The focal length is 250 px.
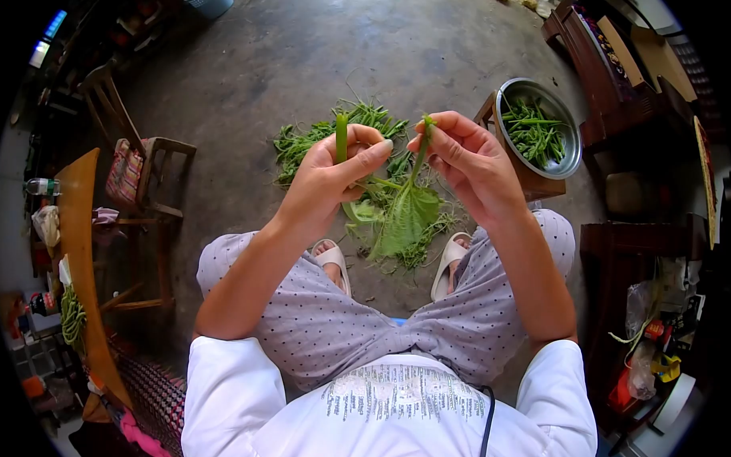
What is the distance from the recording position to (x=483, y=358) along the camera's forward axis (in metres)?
0.346

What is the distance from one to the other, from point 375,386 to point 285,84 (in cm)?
102.2

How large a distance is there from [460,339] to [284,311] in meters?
0.304

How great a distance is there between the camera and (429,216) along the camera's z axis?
0.210m

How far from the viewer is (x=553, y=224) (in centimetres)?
27.9

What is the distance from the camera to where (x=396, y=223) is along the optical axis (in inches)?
7.87

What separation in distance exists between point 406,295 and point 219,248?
2.078ft

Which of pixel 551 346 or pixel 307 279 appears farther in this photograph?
pixel 307 279

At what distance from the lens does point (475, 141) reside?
0.201 metres

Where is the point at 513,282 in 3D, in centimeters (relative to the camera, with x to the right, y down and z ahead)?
(17.3, 6.2, 24.6)

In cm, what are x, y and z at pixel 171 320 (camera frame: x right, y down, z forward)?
(-95.0, 44.6, 86.0)

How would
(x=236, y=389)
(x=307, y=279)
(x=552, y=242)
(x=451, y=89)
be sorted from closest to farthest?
(x=236, y=389), (x=552, y=242), (x=307, y=279), (x=451, y=89)

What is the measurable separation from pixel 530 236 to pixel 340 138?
20.1 centimetres

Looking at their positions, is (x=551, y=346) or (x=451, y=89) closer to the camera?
(x=551, y=346)

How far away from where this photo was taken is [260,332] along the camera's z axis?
33.1cm

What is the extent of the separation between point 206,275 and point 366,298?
0.584 meters

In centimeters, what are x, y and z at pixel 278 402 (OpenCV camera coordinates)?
(-10.2, 20.3, 22.3)

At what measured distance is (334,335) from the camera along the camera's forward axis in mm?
407

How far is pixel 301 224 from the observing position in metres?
0.205

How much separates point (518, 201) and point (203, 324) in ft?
1.218

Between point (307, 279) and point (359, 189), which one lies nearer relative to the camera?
point (359, 189)

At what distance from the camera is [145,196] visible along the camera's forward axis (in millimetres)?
639

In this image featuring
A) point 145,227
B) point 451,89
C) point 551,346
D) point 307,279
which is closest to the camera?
point 551,346
